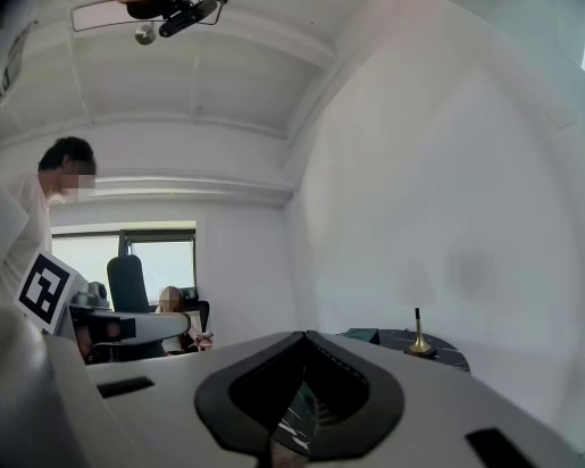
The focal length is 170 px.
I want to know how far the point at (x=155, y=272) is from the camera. approximately 1.670 metres
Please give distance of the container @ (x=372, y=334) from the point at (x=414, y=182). approximately 0.760 metres
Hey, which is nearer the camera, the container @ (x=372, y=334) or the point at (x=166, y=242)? the container @ (x=372, y=334)
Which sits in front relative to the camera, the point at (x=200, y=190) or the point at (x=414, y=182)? the point at (x=414, y=182)
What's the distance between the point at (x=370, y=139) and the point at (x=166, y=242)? approximately 2.248 metres
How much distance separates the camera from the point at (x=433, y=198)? approximately 0.632 metres
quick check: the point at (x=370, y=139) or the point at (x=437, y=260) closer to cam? the point at (x=437, y=260)
